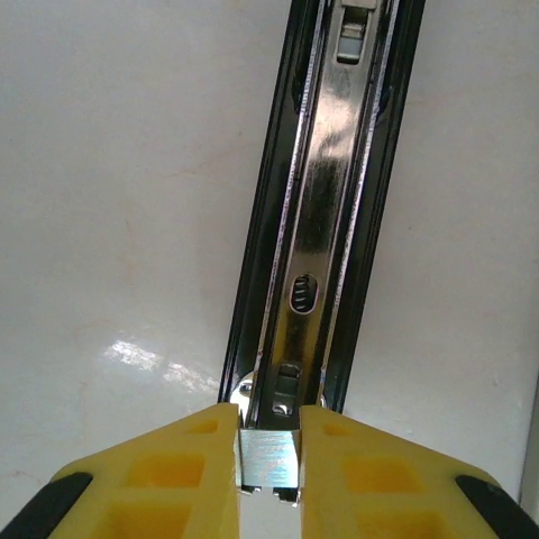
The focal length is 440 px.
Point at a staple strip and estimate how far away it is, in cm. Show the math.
Position in the image: (268, 454)
Edge pixels: (267, 488), (269, 430)
Span in the image = √((269 − 267)² + (488 − 430)²) = 58 px
Physical span ≈ 1.3 cm
Distance from the camera = focal length × physical span / span in the image = 440 × 1.3 / 58 = 9.9 cm
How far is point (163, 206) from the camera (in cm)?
12.9
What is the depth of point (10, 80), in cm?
12.9
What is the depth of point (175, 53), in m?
0.12
